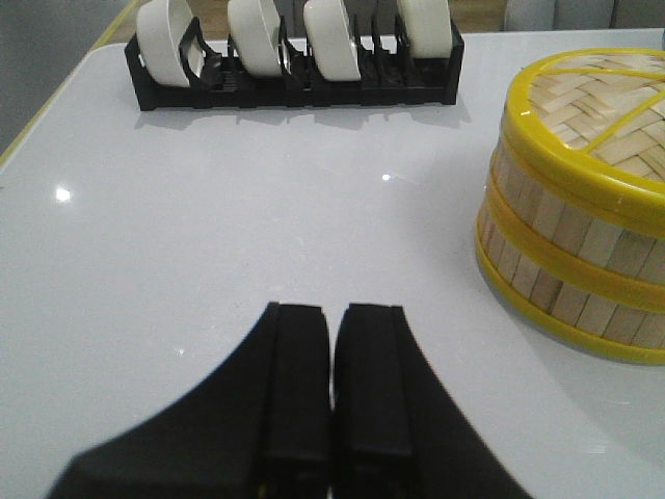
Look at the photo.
(1) Pixel column 443, row 29 vs pixel column 621, row 379: how much deeper into the scene is the first (centimeters)? Tell me briefly.
Solution: Looks like 26 centimetres.
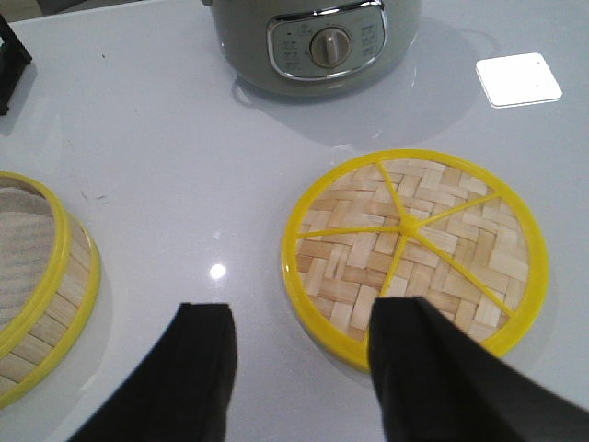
(2) Pixel column 34, row 270 vs pixel column 384, row 344: how much deeper into the scene is the first (centimeters)? Tell me briefly.
Solution: Looks like 32 centimetres.
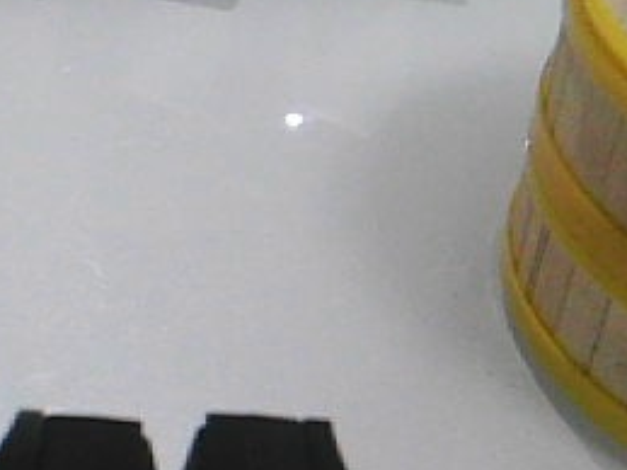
(3) Pixel column 277, row 83 vs pixel column 35, row 449: how much deeper into the scene is the first (centimeters)? Tell me briefly.
Solution: Looks like 46 centimetres.
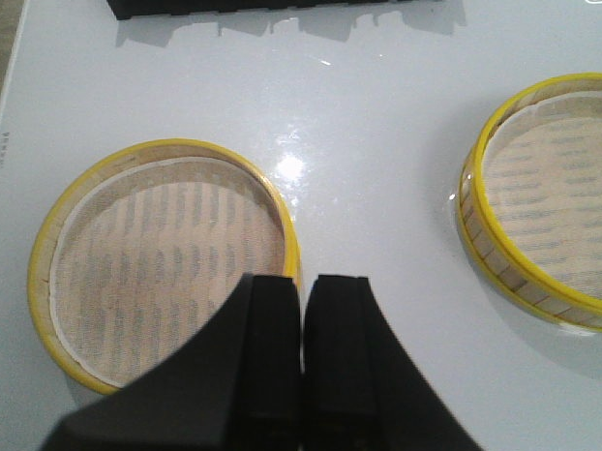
(4) Pixel column 15, row 51 vs pixel column 437, row 313: how much deeper into the scene is the first (centimeters)? Tell me briefly.
Solution: Looks like 15 centimetres.
